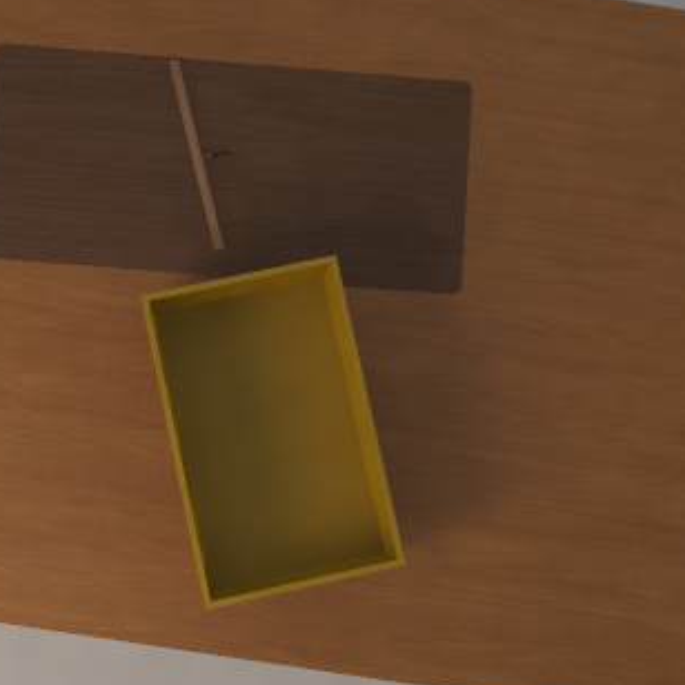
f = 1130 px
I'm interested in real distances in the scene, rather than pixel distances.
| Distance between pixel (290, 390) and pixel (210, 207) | 8.2 inches |
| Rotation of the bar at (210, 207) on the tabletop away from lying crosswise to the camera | 76° |
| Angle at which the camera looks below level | 82° |
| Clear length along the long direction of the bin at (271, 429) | 11.3 inches |
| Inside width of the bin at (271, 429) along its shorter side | 7.0 inches |
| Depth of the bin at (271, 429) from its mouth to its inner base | 3.5 inches |
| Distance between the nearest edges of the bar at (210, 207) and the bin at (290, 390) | 1.8 inches |
